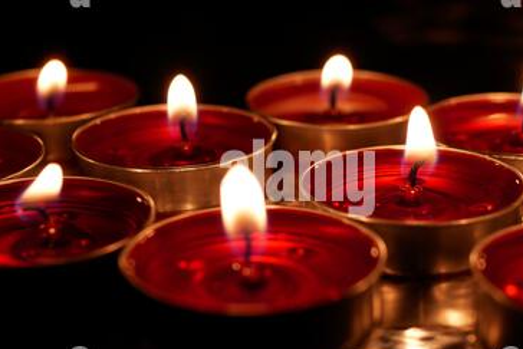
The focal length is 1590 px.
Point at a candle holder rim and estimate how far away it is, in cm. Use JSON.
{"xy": [242, 308], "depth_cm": 23.1}
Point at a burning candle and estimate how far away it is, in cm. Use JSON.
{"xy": [260, 272], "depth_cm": 25.2}
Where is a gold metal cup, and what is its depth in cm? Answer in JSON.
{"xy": [177, 177], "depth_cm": 28.0}
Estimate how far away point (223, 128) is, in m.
0.31
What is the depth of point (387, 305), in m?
0.26
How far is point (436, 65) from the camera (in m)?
0.38
